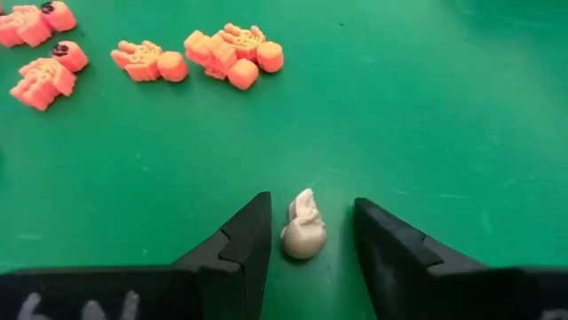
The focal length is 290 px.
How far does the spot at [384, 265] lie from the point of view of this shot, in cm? ~7.6 cm
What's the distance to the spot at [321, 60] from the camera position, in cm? ~14.9 cm
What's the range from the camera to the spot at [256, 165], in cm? ~12.3 cm
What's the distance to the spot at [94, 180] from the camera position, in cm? ~11.9 cm
